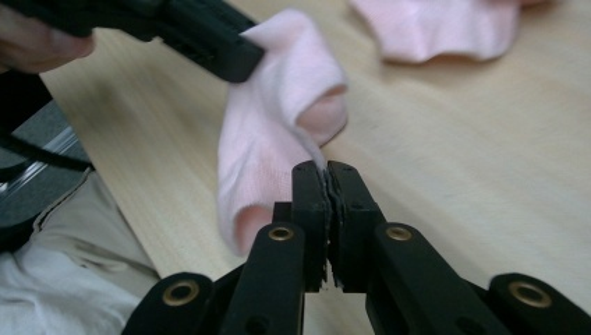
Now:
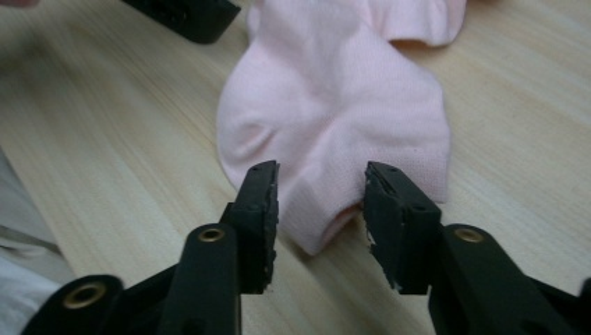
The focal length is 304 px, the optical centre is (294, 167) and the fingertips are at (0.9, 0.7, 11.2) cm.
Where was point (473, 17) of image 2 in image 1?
[530, 26]
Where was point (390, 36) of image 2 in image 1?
[439, 51]
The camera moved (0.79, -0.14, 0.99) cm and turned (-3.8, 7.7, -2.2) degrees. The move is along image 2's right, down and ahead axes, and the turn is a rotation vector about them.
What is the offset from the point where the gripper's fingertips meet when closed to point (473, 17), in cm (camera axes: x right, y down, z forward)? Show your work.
Match in image 1: (530, 26)
Lens distortion: small
With the camera's turn undone = (530, 26) rotated by (3.8, -7.7, 2.2) degrees = (481, 23)
Shift in x = 481 - 473 = 8 px, too small to triangulate
Depth by eye ≈ 14.9 cm
Right of the camera = (x - centre x) * depth / focal length = (473 - 294) * 14.9 / 304 = 8.8 cm
Down from the camera = (y - centre y) * depth / focal length = (17 - 167) * 14.9 / 304 = -7.4 cm
From the fingertips = (right, down, depth) - fingertips = (8.8, -7.4, 14.9) - (0.9, 0.7, 11.2) = (7.9, -8.1, 3.7) cm
Between the fingers? no
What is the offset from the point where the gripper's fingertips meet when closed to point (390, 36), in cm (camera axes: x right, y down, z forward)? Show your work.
Match in image 1: (439, 51)
Lens distortion: small
With the camera's turn undone = (439, 51) rotated by (3.8, -7.7, 2.2) degrees = (399, 39)
Shift in x = 399 - 390 = 9 px, too small to triangulate
Depth by eye ≈ 13.6 cm
Right of the camera = (x - centre x) * depth / focal length = (390 - 294) * 13.6 / 304 = 4.3 cm
Down from the camera = (y - centre y) * depth / focal length = (36 - 167) * 13.6 / 304 = -5.9 cm
From the fingertips = (right, down, depth) - fingertips = (4.3, -5.9, 13.6) - (0.9, 0.7, 11.2) = (3.4, -6.6, 2.4) cm
Between the fingers? no
